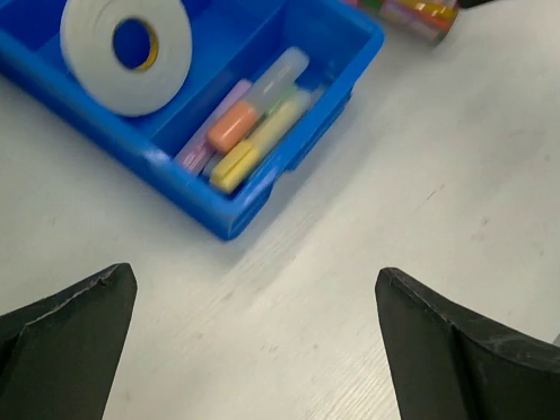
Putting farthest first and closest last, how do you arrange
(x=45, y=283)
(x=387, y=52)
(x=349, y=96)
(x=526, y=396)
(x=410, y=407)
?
(x=387, y=52), (x=349, y=96), (x=45, y=283), (x=410, y=407), (x=526, y=396)

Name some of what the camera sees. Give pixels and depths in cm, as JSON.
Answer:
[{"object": "tape roll", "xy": [127, 38], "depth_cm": 35.3}]

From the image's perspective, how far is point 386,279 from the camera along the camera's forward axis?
0.137 metres

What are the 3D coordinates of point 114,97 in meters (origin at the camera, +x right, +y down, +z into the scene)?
(-0.129, -0.088, 0.345)

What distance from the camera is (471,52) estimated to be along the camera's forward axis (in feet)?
1.522

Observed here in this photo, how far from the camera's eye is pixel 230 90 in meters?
0.385

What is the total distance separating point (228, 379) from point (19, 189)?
8.99 inches

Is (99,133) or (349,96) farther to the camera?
(349,96)

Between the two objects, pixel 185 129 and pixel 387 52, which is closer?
pixel 185 129

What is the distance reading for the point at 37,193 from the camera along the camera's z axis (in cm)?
35.7

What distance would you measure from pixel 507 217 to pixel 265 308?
234 mm

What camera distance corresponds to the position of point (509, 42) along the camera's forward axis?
0.475 meters

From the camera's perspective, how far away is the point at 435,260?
0.379 meters

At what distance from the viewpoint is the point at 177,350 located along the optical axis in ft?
1.075

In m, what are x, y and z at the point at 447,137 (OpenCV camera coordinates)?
(0.158, -0.069, 0.424)

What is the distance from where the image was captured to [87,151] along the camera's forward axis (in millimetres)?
375

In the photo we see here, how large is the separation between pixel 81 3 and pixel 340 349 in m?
0.320

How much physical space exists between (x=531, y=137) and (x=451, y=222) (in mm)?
132
